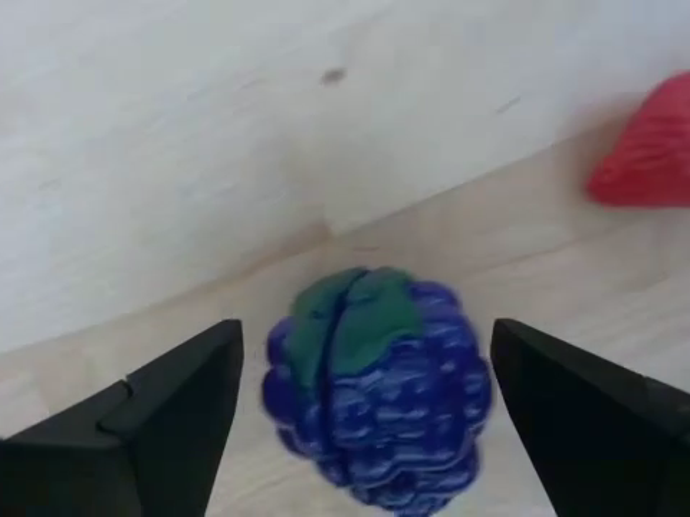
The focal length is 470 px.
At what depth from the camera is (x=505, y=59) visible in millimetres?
119

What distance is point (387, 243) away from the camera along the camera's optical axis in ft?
0.409

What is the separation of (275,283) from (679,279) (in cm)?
11.4

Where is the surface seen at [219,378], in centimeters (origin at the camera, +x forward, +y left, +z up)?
(8.7, 2.4, -2.3)

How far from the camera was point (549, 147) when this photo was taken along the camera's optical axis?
4.88 inches

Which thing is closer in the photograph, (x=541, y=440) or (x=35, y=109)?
(x=541, y=440)

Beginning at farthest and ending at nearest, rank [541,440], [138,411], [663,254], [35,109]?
1. [663,254]
2. [35,109]
3. [541,440]
4. [138,411]

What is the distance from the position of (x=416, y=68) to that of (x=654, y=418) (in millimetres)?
91

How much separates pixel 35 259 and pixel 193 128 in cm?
5.4

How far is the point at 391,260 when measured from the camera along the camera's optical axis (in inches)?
4.94

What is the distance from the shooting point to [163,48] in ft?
0.367

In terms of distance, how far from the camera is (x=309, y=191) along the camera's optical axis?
0.396 ft

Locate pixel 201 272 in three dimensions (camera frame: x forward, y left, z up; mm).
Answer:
(122, 38, -4)

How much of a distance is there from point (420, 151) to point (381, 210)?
18mm

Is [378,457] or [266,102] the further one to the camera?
[266,102]

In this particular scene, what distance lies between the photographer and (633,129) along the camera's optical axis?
106mm

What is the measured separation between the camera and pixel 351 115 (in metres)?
0.118
